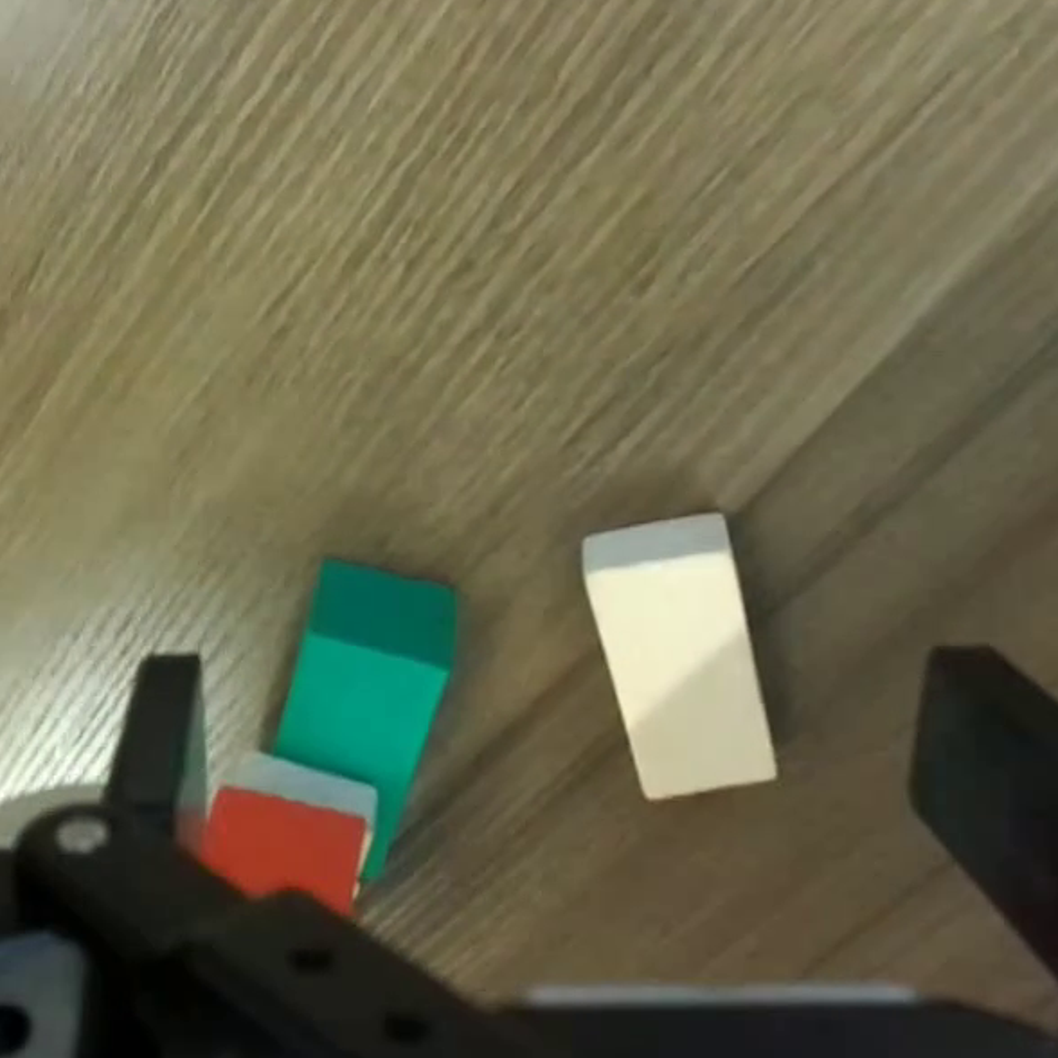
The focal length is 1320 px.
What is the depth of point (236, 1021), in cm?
8.9
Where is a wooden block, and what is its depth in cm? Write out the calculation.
Position in the image: (686, 672)
Edges: (609, 672), (750, 643)
Span in pixels = sqrt((750 - 609)**2 + (672 - 643)**2) = 144 px
True span ~ 2.9 cm
Depth = focal length * true span / span in pixels = 1320 * 2.9 / 144 = 26.6 cm
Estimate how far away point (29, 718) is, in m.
0.319
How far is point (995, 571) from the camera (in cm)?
26.9
